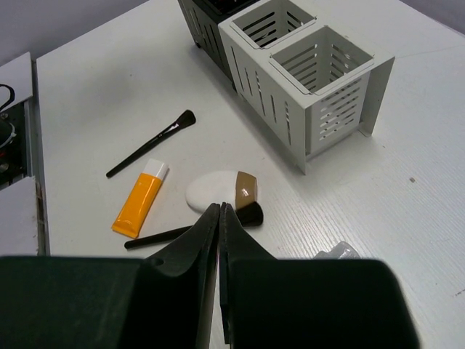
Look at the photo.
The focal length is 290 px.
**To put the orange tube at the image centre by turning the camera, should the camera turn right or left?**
left

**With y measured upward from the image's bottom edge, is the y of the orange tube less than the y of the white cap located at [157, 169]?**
yes

